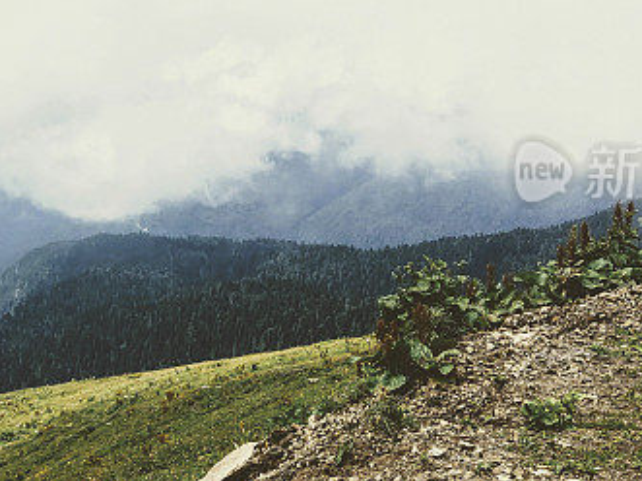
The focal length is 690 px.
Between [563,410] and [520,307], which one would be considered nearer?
[563,410]

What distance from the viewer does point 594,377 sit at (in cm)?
2185

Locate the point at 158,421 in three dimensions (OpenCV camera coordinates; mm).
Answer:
(-10373, 11331, 43269)

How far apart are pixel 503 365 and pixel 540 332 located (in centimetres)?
287

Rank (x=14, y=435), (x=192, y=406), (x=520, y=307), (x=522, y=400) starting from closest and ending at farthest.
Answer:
(x=522, y=400) < (x=520, y=307) < (x=192, y=406) < (x=14, y=435)

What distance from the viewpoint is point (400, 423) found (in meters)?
19.7

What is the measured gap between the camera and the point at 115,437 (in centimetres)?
4278

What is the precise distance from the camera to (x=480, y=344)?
23617 mm

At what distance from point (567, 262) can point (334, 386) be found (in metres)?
13.4

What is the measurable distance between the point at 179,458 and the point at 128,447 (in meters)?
7.92

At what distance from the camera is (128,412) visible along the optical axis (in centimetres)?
4901

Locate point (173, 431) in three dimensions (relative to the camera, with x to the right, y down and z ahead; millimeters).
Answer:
(-8527, 10774, 39350)

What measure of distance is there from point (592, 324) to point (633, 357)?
2288mm

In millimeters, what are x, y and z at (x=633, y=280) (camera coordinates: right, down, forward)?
(10692, 1273, 28111)

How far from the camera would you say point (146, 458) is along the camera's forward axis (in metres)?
35.1

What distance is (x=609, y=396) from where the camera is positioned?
20.8 m

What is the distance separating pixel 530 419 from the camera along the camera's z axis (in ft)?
64.4

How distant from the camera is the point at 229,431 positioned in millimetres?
34563

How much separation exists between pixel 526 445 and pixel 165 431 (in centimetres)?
2626

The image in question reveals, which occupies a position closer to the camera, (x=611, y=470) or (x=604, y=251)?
(x=611, y=470)

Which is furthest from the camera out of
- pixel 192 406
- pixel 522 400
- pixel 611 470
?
pixel 192 406

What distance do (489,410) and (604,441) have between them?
2628mm

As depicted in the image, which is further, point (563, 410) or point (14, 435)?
point (14, 435)
